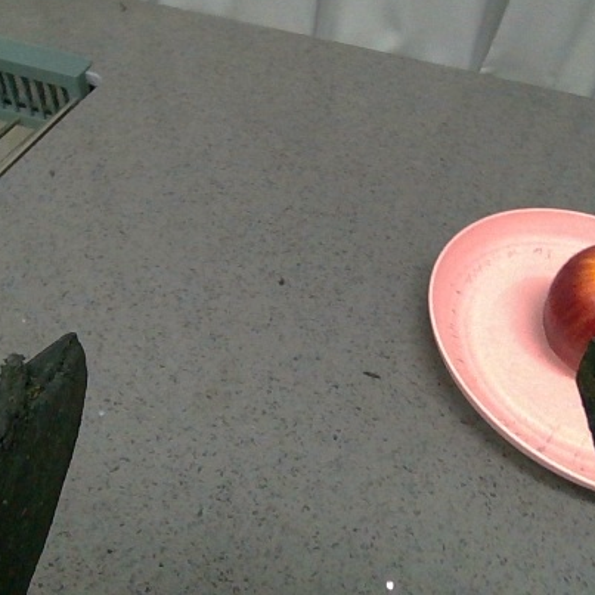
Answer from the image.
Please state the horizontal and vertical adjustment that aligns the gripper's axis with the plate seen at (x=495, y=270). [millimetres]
right: 155 mm, then down: 164 mm
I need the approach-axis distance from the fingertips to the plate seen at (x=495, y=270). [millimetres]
290 mm
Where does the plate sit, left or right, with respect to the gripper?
right
